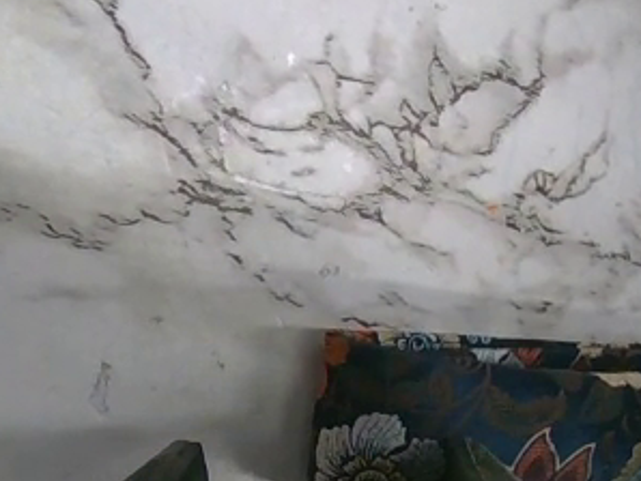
pixel (261, 391) or pixel (588, 241) nearer to camera
Tell me briefly.
Checking pixel (261, 391) against pixel (588, 241), the one with less depth is pixel (261, 391).
Which is nearest the camera out of pixel (345, 258) and pixel (480, 374)? Tell me briefly.
For pixel (345, 258) versus pixel (480, 374), closer to the camera is pixel (480, 374).
How far away from the viewer does pixel (409, 381) sit? Tell me briefly.
Pixel (409, 381) is at a depth of 14.7 cm.
Estimate depth: pixel (616, 198). Tell me briefly.
The distance between the lens and pixel (616, 198) is 20.8 cm.
How far into the scene is pixel (551, 215), counting from the camera? Tell me briefly.
Pixel (551, 215) has a depth from the camera of 19.9 cm.
Straight-line distance, pixel (616, 198) to pixel (588, 241)? Tell me briefly.
The straight-line distance between pixel (616, 198) and pixel (588, 241) is 1.3 cm.
